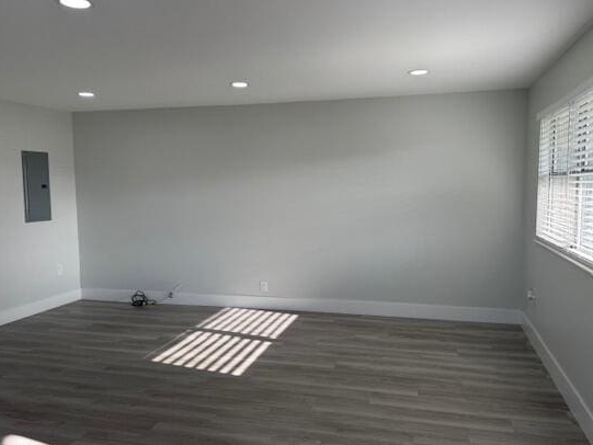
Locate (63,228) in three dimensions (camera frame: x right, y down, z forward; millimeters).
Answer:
(-2783, 73, 5777)

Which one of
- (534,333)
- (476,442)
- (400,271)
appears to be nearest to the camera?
(476,442)

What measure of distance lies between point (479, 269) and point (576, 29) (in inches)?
104

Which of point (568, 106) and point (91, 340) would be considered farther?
point (91, 340)

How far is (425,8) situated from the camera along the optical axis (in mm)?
2377

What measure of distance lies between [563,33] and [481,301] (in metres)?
2.83

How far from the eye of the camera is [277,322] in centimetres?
494

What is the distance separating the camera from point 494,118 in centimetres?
468

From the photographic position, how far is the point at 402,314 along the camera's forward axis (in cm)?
508

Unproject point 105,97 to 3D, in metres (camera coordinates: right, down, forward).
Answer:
(-1.90, -1.25, 4.85)

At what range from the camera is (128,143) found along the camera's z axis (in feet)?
18.9

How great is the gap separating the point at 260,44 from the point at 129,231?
3.59m

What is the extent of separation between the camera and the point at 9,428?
284 cm

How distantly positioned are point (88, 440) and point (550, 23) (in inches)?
136

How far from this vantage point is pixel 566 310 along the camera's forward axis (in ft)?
10.4

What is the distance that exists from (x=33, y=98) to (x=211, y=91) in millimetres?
1831

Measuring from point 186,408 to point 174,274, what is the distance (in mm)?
2856

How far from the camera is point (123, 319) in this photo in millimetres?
5136

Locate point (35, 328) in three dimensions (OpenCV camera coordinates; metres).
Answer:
(-2.60, 1.05, 4.82)

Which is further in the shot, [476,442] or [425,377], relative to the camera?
[425,377]

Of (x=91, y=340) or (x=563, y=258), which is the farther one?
(x=91, y=340)

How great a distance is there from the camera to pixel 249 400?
317 centimetres

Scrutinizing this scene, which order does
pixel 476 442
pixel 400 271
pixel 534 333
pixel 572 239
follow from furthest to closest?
pixel 400 271 → pixel 534 333 → pixel 572 239 → pixel 476 442
